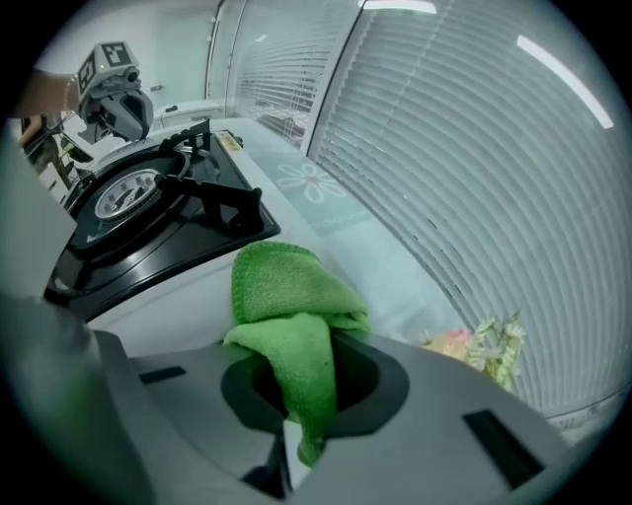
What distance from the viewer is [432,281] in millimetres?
240

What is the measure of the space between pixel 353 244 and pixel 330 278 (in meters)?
0.137

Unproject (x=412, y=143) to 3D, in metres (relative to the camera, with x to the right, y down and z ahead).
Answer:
(0.165, -0.192, 0.202)

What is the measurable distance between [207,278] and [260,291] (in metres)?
0.035

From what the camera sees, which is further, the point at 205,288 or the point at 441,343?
the point at 441,343

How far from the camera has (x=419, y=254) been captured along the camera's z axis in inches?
10.35

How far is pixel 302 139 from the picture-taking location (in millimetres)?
355

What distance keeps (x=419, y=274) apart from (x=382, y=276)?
3.65 inches

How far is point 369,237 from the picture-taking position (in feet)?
0.819

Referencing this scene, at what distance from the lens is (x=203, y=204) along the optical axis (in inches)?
3.14

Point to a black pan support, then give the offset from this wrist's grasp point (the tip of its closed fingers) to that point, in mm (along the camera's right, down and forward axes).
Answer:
(234, 197), offset (-42, -85, -28)

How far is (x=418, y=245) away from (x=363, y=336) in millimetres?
252

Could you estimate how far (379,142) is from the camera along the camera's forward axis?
0.244 meters

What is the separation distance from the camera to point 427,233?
0.790ft

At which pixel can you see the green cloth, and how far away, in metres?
(286, 296), 0.092 metres

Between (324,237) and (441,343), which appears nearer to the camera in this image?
(441,343)

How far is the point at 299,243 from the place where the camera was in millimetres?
100

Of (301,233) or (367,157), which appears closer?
(301,233)

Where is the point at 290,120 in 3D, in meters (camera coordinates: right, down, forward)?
(-0.088, -0.425, 0.385)
